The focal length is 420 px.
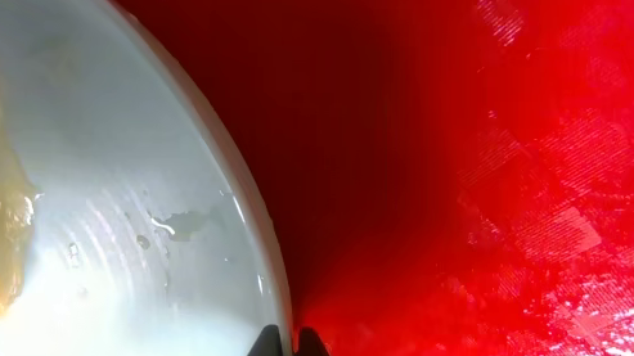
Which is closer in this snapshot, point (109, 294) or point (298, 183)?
point (298, 183)

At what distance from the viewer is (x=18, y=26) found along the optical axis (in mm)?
96

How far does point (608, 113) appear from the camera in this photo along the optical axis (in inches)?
2.83

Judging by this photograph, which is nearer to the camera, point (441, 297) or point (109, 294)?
point (441, 297)

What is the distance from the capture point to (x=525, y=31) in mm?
72

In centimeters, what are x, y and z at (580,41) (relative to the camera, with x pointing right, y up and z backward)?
(4.2, 2.2, -7.0)

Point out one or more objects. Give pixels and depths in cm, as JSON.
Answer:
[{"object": "tray", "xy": [498, 156], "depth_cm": 7.9}]

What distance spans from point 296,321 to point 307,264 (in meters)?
0.017

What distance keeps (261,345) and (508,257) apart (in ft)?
0.168

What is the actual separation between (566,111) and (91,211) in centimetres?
10.9

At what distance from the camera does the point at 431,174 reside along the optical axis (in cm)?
8.3

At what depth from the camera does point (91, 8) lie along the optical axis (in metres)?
0.089

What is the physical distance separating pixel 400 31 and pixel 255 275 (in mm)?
62

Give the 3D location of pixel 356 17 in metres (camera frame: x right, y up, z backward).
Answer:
(0.007, 0.030, -0.079)

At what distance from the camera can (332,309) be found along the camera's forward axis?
100 mm

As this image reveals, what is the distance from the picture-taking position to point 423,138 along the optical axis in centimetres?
8.2

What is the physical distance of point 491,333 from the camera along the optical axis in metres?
0.090

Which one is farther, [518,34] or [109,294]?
[109,294]
